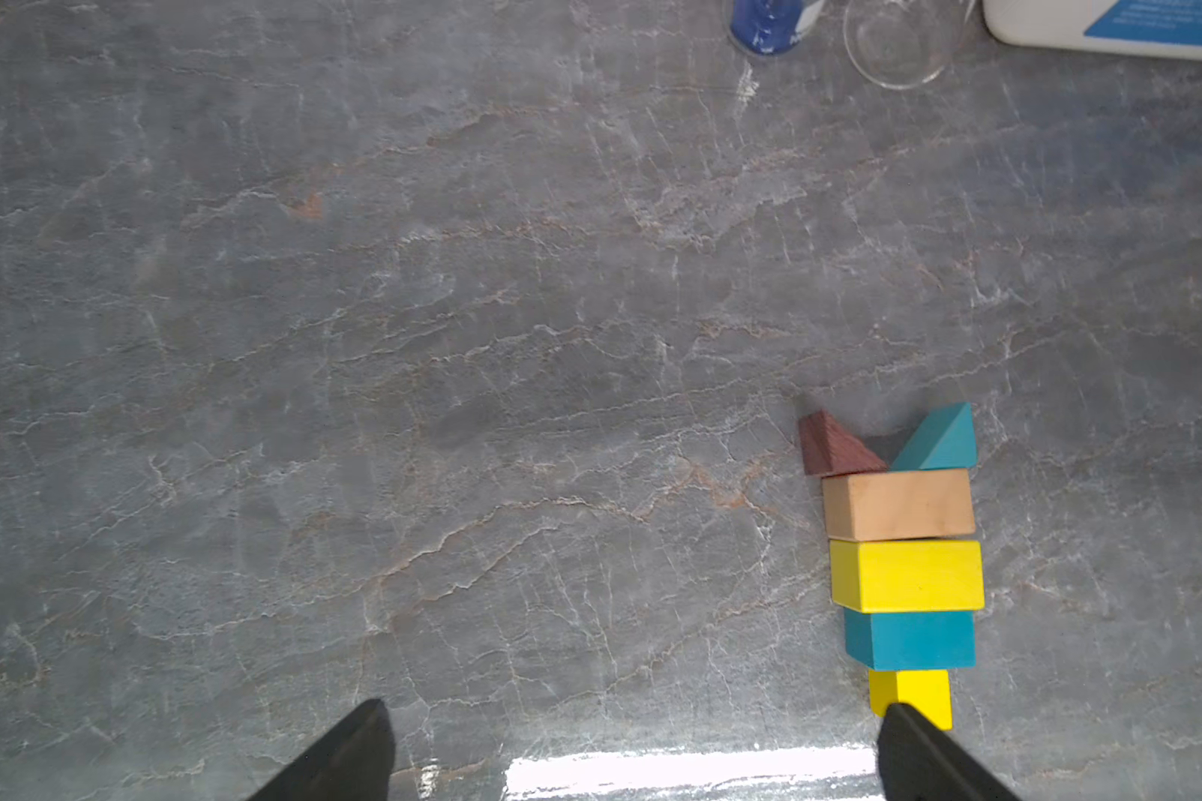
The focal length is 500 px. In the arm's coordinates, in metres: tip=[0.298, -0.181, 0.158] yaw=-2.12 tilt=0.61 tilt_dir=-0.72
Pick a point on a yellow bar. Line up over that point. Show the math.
Yellow bar: at (906, 575)
Going straight down, the gripper lands at: (592, 601)
Offset right in the image: about 0.140 m
Offset up in the image: about 0.013 m
Image right, in the arm's axes = (cos(yaw), sin(yaw)) = (cos(-2.12), sin(-2.12)) = (-0.522, -0.853)
Image up, in the arm's axes = (-sin(yaw), cos(yaw)) = (0.853, -0.522)
Move = offset right * image right + offset up * image up = 0.140 * (-0.522, -0.853) + 0.013 * (0.853, -0.522) = (-0.062, -0.126) m
New position = tip + move = (0.298, -0.181) + (-0.062, -0.126) = (0.236, -0.307) m
Length of the move = sqrt((-0.062)^2 + (-0.126)^2) = 0.140 m
Lined up before moving (within 0.02 m)? 0.140 >= 0.02, so no
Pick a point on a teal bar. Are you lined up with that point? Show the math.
Teal bar: at (910, 639)
Going straight down, the gripper lands at: (592, 601)
Offset right in the image: about 0.143 m
Offset up in the image: about -0.015 m
Image right, in the arm's axes = (cos(yaw), sin(yaw)) = (cos(-2.12), sin(-2.12)) = (-0.522, -0.853)
Image up, in the arm's axes = (-sin(yaw), cos(yaw)) = (0.853, -0.522)
Move = offset right * image right + offset up * image up = 0.143 * (-0.522, -0.853) + (-0.015) * (0.853, -0.522) = (-0.087, -0.114) m
New position = tip + move = (0.298, -0.181) + (-0.087, -0.114) = (0.211, -0.295) m
Length of the move = sqrt((-0.087)^2 + (-0.114)^2) = 0.143 m
Lined up (within 0.02 m)? 0.143 >= 0.02, so no
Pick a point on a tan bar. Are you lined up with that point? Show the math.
Tan bar: at (899, 504)
Going straight down, the gripper lands at: (592, 601)
Offset right in the image: about 0.138 m
Offset up in the image: about 0.042 m
Image right, in the arm's axes = (cos(yaw), sin(yaw)) = (cos(-2.12), sin(-2.12)) = (-0.522, -0.853)
Image up, in the arm's axes = (-sin(yaw), cos(yaw)) = (0.853, -0.522)
Move = offset right * image right + offset up * image up = 0.138 * (-0.522, -0.853) + 0.042 * (0.853, -0.522) = (-0.036, -0.140) m
New position = tip + move = (0.298, -0.181) + (-0.036, -0.140) = (0.262, -0.321) m
Length of the move = sqrt((-0.036)^2 + (-0.140)^2) = 0.145 m
Lined up (within 0.02 m)? 0.145 >= 0.02, so no
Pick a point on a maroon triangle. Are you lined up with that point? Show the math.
Maroon triangle: at (828, 451)
Going straight down, the gripper lands at: (592, 601)
Offset right in the image: about 0.107 m
Offset up in the image: about 0.066 m
Image right, in the arm's axes = (cos(yaw), sin(yaw)) = (cos(-2.12), sin(-2.12)) = (-0.522, -0.853)
Image up, in the arm's axes = (-sin(yaw), cos(yaw)) = (0.853, -0.522)
Move = offset right * image right + offset up * image up = 0.107 * (-0.522, -0.853) + 0.066 * (0.853, -0.522) = (0.000, -0.126) m
New position = tip + move = (0.298, -0.181) + (0.000, -0.126) = (0.298, -0.307) m
Length of the move = sqrt(0.000^2 + (-0.126)^2) = 0.126 m
Lined up (within 0.02 m)? 0.126 >= 0.02, so no
